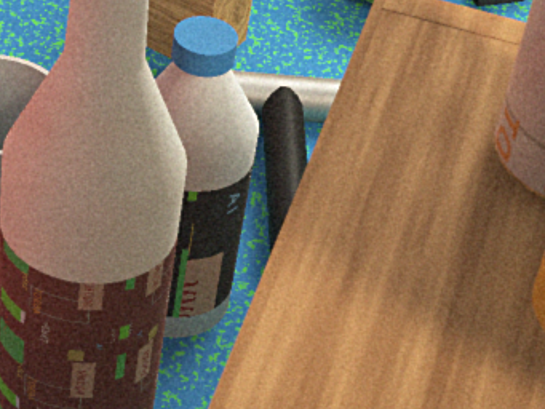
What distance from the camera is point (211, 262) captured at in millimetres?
859

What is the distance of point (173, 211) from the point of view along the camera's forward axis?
0.700 meters

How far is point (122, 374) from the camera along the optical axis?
74.3cm

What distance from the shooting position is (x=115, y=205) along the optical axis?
26.53 inches

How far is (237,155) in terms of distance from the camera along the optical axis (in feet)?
2.681

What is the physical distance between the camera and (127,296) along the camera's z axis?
2.328 ft

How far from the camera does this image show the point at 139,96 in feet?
2.185

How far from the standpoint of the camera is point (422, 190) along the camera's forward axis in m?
0.498
